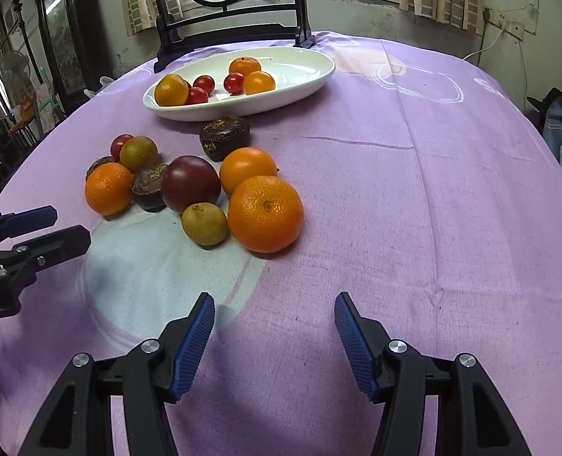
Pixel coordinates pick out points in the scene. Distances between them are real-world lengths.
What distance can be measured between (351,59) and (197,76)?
10.34 inches

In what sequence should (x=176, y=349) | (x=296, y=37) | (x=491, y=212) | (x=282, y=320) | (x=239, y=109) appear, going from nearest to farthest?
1. (x=176, y=349)
2. (x=282, y=320)
3. (x=491, y=212)
4. (x=239, y=109)
5. (x=296, y=37)

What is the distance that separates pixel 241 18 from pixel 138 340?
1.289 m

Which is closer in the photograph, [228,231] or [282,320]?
[282,320]

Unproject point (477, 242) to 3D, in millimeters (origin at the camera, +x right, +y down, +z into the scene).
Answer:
(137, 9, 137)

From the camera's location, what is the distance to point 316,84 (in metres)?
0.231

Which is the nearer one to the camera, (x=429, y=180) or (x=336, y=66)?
(x=429, y=180)

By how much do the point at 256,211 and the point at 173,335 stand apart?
73mm

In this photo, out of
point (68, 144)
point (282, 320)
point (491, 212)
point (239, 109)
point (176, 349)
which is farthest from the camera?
point (68, 144)

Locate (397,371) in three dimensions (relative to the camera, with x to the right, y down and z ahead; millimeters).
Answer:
(36, 44, 63)

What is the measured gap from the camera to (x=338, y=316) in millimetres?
113

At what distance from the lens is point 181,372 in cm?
6.5

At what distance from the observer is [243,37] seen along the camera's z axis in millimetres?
441

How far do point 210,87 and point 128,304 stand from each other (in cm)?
27.2

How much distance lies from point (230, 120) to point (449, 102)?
0.957 feet

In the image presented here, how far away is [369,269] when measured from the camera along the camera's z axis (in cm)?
13.8

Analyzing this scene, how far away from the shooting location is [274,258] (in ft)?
0.485

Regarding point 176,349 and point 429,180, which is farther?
point 429,180

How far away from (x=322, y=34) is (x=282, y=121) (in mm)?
451

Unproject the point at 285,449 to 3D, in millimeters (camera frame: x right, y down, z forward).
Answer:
(3, 102, 83)

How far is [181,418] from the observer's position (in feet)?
0.304

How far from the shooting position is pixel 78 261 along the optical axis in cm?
15.5

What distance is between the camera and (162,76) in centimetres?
40.0
